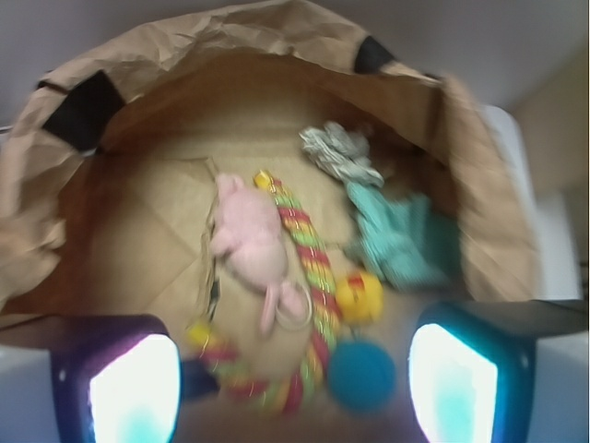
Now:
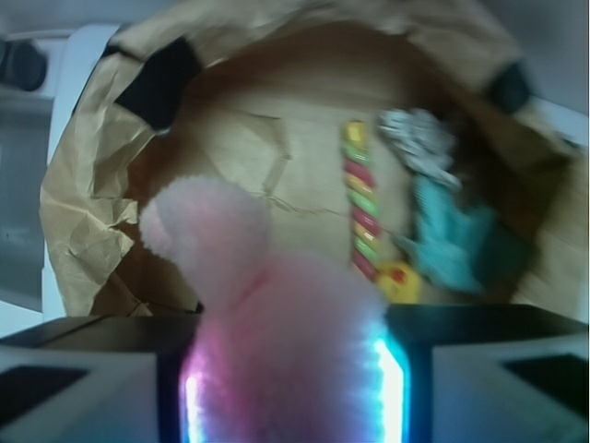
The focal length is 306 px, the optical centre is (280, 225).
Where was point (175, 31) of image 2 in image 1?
[93, 67]
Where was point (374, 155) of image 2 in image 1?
[305, 177]
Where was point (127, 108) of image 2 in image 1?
[54, 134]
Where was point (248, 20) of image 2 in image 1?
[153, 56]
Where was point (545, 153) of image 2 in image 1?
[424, 99]
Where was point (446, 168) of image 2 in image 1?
[366, 166]
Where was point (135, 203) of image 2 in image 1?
[61, 224]
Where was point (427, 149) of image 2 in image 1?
[344, 155]
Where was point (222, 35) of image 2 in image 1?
[135, 70]
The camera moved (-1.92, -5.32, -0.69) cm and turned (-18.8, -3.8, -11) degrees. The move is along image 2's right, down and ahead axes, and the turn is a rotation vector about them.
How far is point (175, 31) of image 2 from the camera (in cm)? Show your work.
In image 1: (93, 67)
Lens distortion: too large to triangulate
Depth by eye ≈ 11.3 cm
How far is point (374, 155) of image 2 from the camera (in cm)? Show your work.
In image 1: (305, 177)
Lens distortion: small
Without the rotation = (305, 177) rotated by (18.8, 3.8, 11) degrees = (350, 73)
Shift in y = 73 − 155 = -82 px
Pixels from centre = 73 − 225 = -152 px
Depth = (focal length × move down − pixels from centre × move ahead) ÷ shift = (306 × (-5.32) − (-152) × (-0.69)) ÷ (-82) = (-1627.92 − 104.88) ÷ (-82) = -1732.8 ÷ (-82) = 21.1 cm
